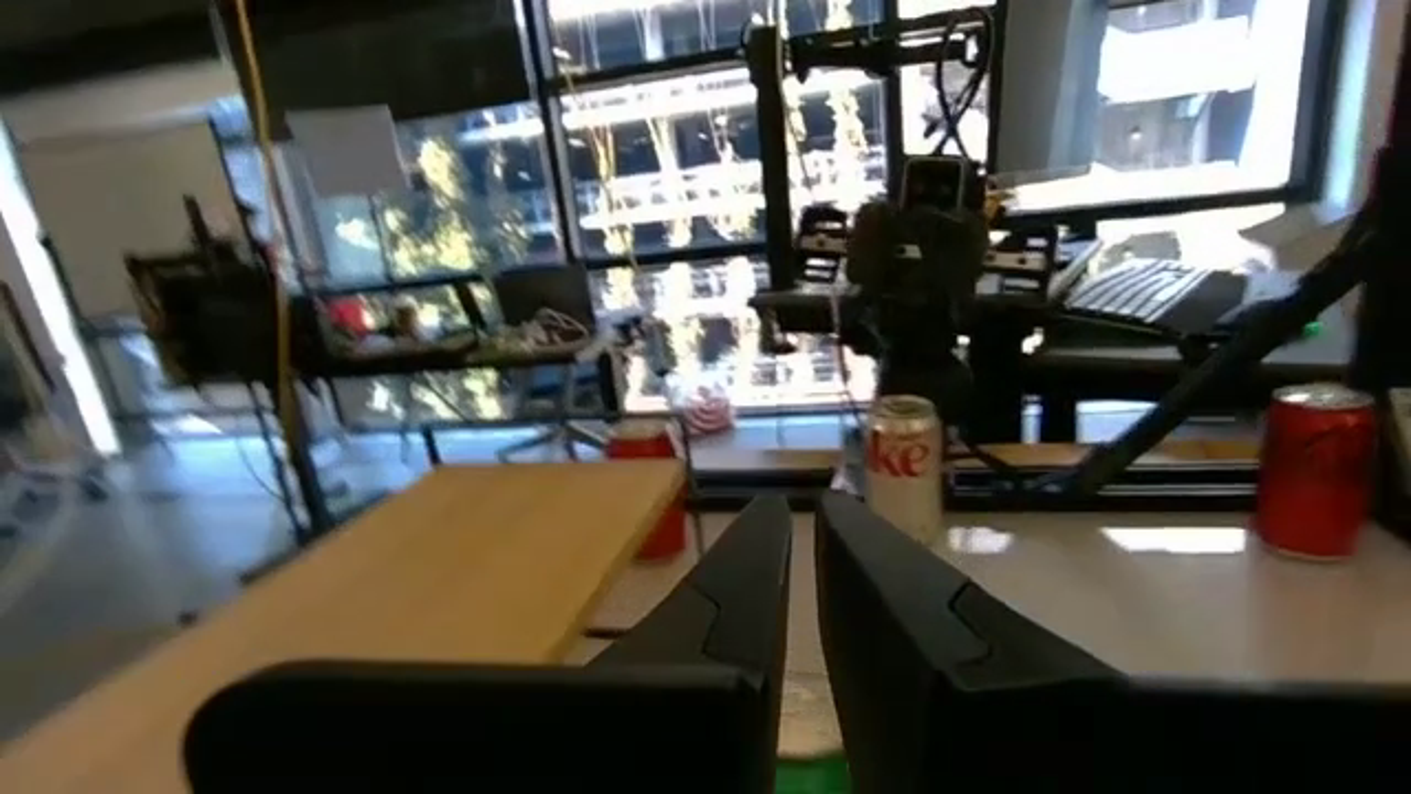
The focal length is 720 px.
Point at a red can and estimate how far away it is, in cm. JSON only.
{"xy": [1319, 422], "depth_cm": 51.8}
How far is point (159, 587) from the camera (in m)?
2.586
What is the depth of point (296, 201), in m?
3.329
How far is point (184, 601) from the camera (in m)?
2.474
